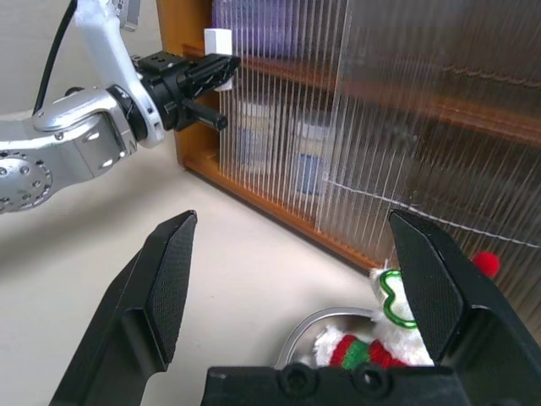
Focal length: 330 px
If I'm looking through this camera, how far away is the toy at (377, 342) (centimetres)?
roughly 22.4 cm
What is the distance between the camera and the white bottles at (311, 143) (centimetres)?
roughly 29.2 cm
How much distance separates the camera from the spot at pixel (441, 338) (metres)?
roughly 0.073 m
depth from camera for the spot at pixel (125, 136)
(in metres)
roughly 0.247 m
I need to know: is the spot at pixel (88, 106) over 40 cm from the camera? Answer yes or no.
no
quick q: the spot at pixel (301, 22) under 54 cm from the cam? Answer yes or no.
yes
